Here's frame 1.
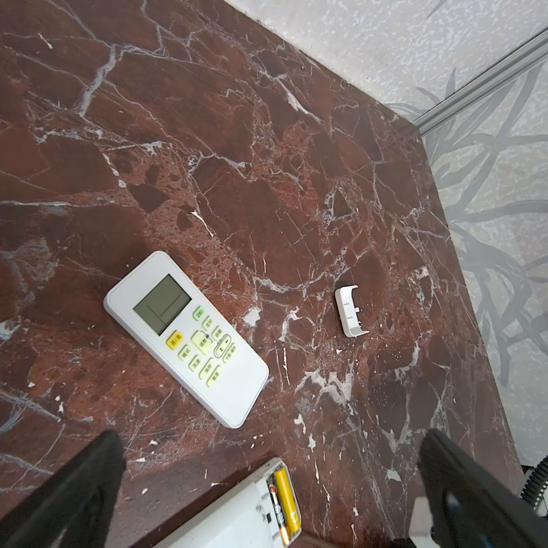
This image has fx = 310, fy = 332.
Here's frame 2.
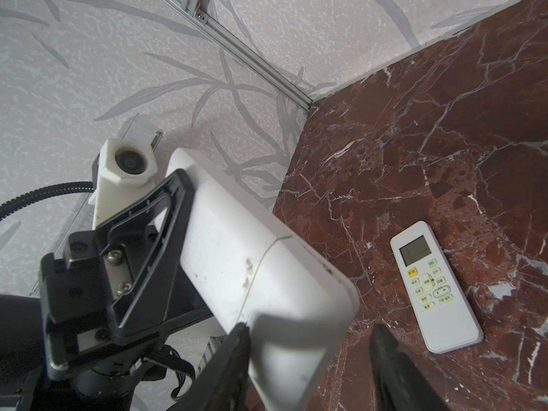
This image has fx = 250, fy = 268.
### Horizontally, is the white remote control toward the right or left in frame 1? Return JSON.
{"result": "left"}

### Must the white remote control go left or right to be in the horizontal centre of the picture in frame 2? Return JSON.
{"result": "left"}

